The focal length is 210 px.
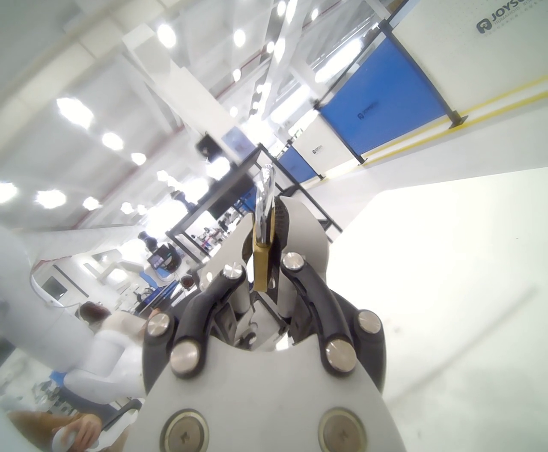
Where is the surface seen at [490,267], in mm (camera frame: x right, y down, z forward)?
(305, 68, 261)

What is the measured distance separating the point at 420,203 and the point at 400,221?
0.210 feet

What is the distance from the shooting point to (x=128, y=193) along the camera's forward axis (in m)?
4.66

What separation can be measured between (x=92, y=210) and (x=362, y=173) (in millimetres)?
5461

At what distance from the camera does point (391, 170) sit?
2268mm

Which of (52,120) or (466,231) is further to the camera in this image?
(52,120)

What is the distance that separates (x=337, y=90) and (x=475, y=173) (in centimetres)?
197.6

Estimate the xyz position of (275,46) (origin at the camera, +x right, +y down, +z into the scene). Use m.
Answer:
(0.112, -3.430, 3.968)

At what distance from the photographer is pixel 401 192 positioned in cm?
58.5

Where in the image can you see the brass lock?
(261, 257)

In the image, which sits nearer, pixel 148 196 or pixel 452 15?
pixel 452 15

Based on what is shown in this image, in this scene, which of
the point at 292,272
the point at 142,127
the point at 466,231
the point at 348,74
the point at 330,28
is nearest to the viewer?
the point at 292,272

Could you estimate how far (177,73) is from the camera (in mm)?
2522

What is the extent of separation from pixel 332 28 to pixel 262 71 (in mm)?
1747

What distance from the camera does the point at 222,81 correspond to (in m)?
3.98

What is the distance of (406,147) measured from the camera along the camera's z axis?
93.19 inches

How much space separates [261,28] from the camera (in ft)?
11.36

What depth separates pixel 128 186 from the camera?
4497mm
